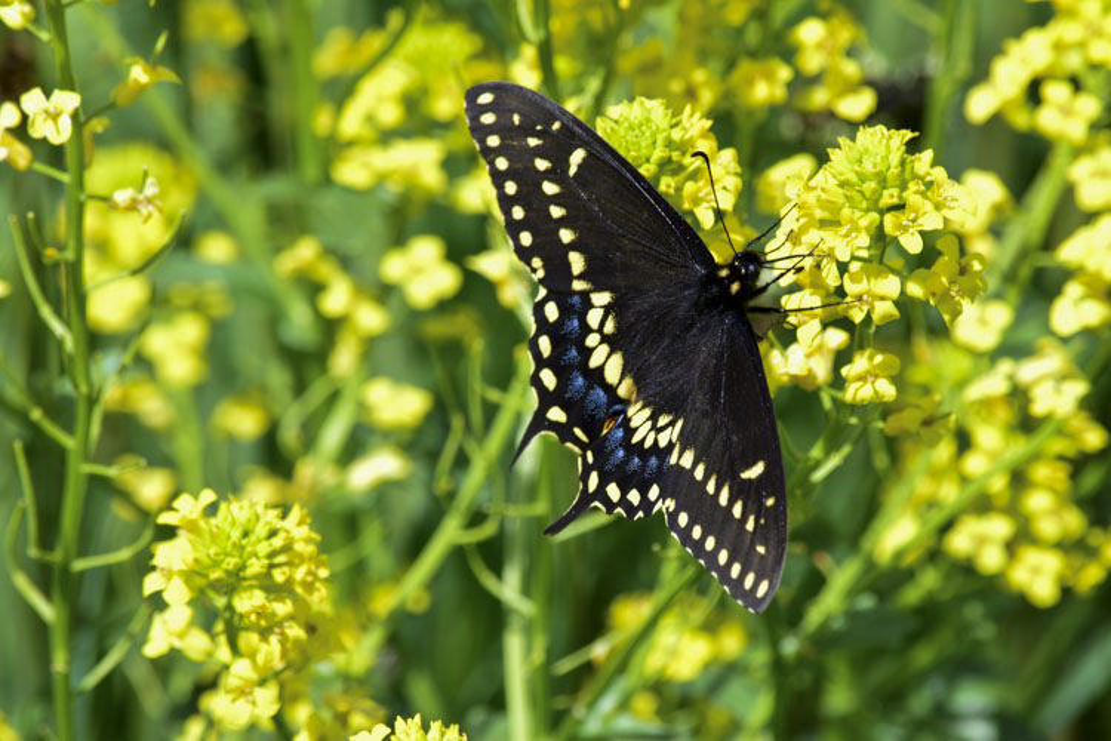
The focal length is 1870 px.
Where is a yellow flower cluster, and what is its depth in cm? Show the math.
Location: (858, 251)
Endpoints: (828, 381), (893, 132)
Apparent size = √((893 - 828)² + (381 - 132)²) = 257 px
True size ≈ 3.8 cm
Distance from the camera = focal length · true size / apparent size = 1870 · 3.8 / 257 = 27.6 cm
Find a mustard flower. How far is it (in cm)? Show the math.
Location: (242, 590)
Endpoints: (203, 492), (265, 706)
Apparent size = √((265 - 203)² + (706 - 492)²) = 223 px
True size ≈ 3.4 cm
Distance from the camera = focal length · true size / apparent size = 1870 · 3.4 / 223 = 28.5 cm
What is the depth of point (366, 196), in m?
0.386
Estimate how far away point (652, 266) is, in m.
0.306
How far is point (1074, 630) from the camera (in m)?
0.420
